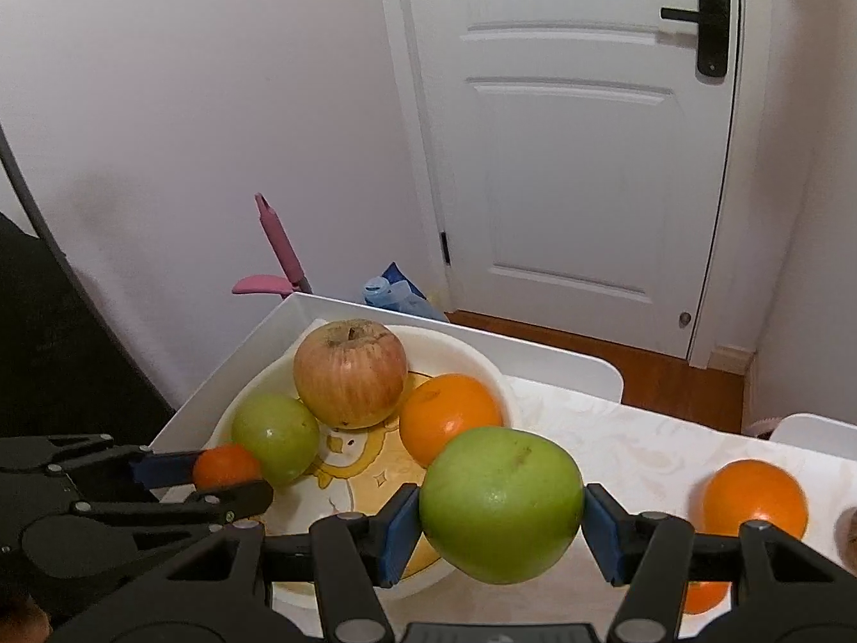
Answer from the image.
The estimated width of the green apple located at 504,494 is 4.4 cm.
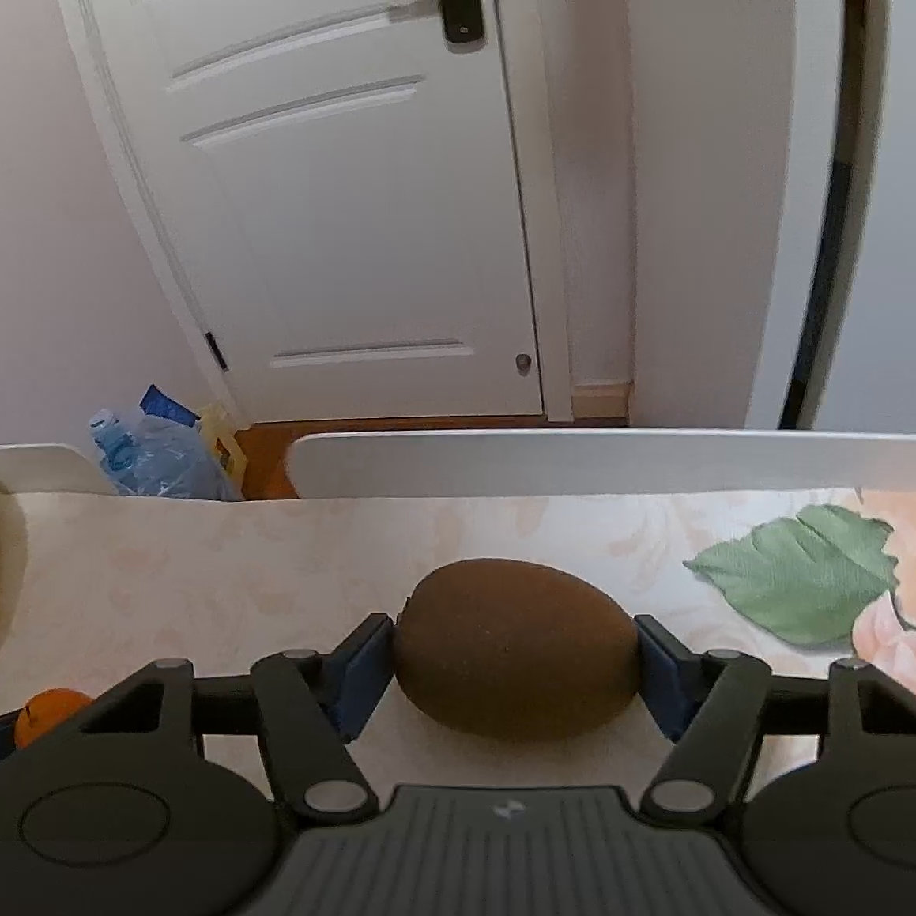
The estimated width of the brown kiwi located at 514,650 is 5.3 cm.
